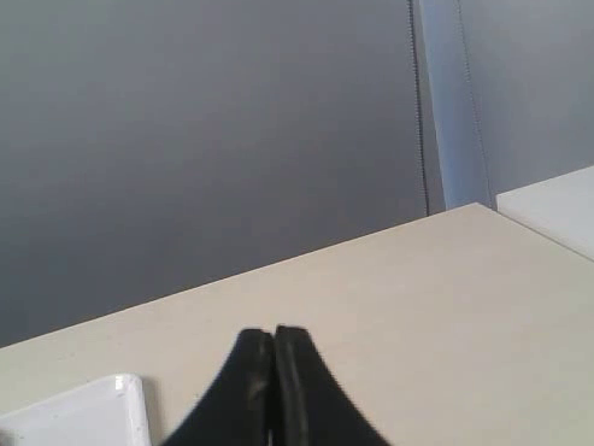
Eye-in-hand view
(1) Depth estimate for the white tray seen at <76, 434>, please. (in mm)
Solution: That's 482 millimetres.
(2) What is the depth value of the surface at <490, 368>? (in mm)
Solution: Depth: 458 millimetres.
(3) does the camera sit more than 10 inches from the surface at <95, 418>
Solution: Yes
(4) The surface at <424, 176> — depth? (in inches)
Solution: It's about 41.1 inches away.
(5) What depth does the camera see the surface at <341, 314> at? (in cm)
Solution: It's 56.9 centimetres away.
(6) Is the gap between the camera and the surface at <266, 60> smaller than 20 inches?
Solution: No
